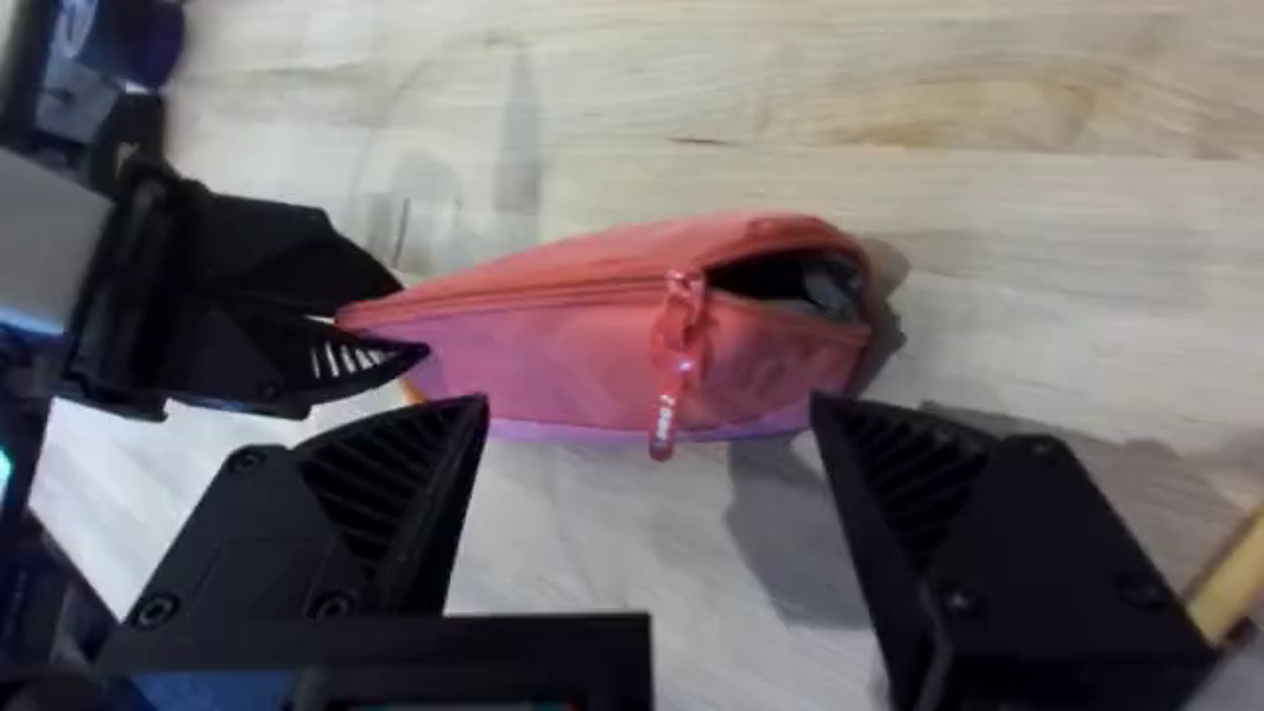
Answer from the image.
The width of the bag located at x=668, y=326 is 0.07 meters.
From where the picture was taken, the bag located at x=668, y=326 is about 0.22 meters away.
